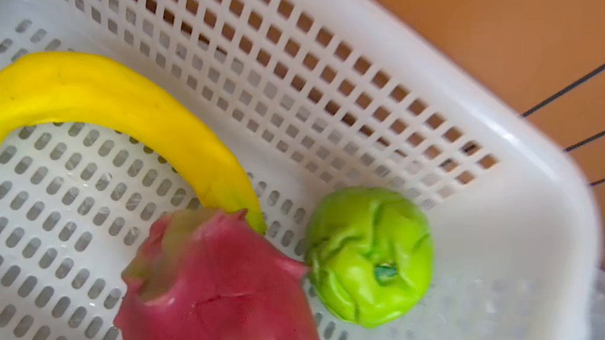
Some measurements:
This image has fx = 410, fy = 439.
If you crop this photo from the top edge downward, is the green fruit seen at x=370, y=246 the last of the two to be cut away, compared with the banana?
Yes
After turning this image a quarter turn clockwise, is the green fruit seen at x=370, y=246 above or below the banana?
Below
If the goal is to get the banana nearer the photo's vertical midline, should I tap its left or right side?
Left
